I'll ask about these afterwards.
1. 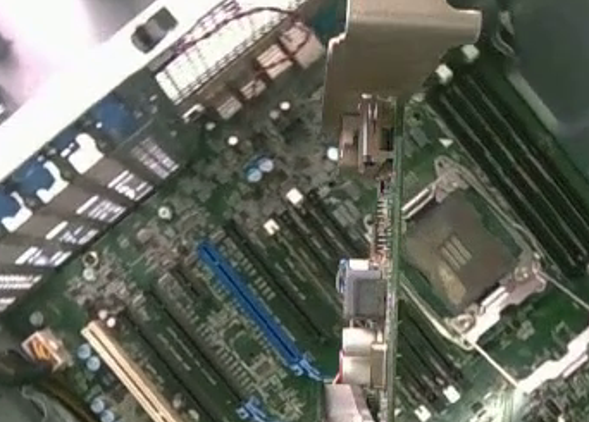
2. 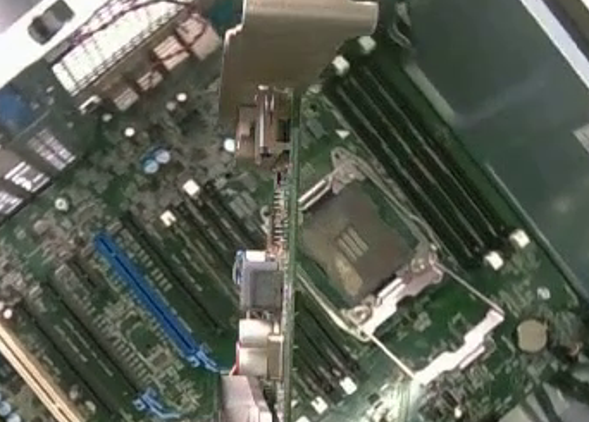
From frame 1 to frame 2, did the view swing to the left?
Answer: no
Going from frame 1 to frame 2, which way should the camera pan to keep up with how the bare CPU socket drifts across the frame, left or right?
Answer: left
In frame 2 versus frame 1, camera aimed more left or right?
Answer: right
